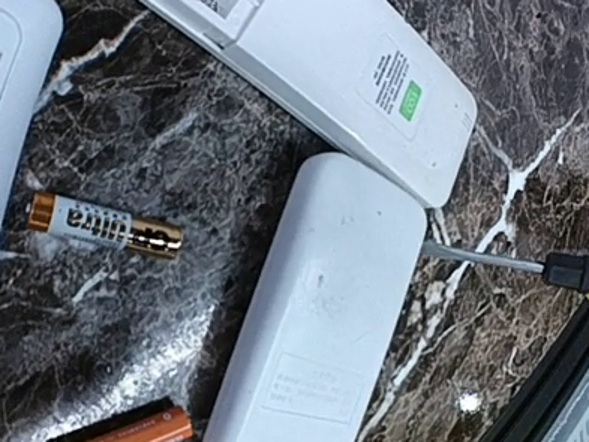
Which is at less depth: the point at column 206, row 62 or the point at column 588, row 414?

It looks like the point at column 206, row 62 is nearer.

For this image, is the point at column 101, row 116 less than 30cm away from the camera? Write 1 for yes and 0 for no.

1

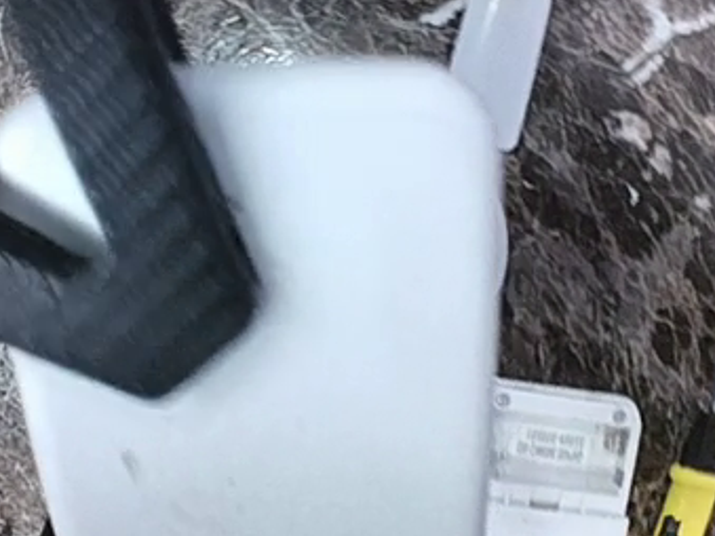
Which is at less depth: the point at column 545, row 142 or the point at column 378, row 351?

It looks like the point at column 378, row 351 is nearer.

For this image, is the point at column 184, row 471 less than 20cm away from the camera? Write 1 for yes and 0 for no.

1

